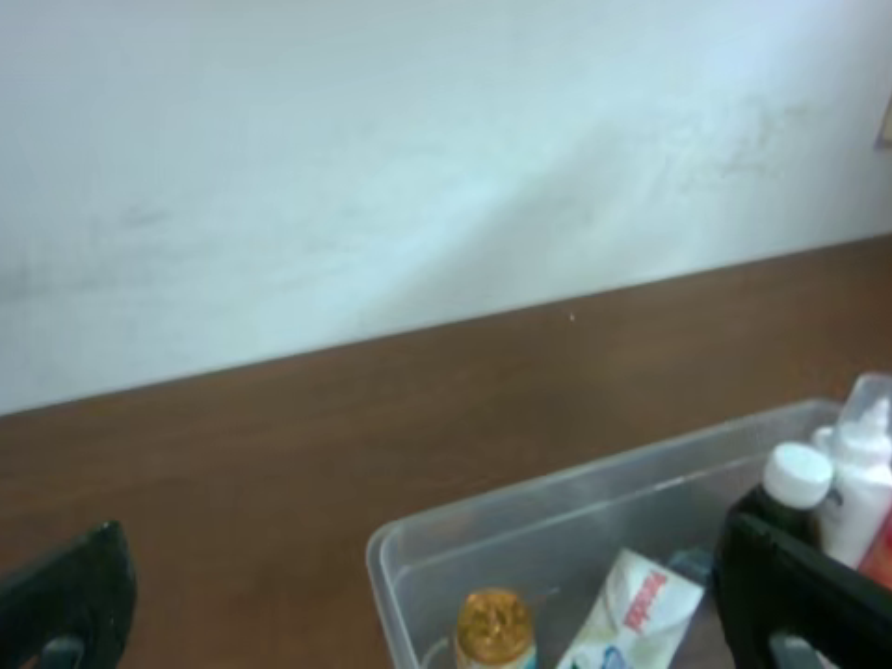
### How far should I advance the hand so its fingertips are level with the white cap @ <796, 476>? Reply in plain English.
18.6 centimetres in the pointing direction.

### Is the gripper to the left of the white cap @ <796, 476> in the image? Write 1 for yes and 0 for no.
1

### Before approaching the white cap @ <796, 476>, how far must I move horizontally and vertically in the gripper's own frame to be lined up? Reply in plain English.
Move the gripper 19.8 centimetres to the right and 13.8 centimetres down.

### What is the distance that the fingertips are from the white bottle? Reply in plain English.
approx 34.8 centimetres

